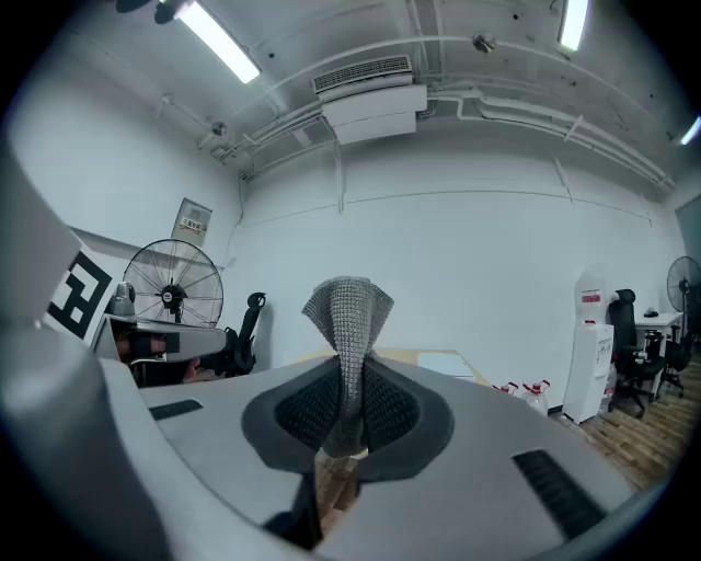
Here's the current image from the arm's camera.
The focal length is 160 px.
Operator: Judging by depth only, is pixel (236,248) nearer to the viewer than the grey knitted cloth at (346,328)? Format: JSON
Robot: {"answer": false}
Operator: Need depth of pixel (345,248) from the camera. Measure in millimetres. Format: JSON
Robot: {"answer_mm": 1597}
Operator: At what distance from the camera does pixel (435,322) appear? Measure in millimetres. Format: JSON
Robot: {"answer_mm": 1196}
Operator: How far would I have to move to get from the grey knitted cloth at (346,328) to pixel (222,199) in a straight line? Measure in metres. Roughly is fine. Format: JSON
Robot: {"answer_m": 3.00}
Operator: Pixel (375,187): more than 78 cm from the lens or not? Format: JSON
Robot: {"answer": true}
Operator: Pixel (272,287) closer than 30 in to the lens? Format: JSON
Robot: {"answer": false}
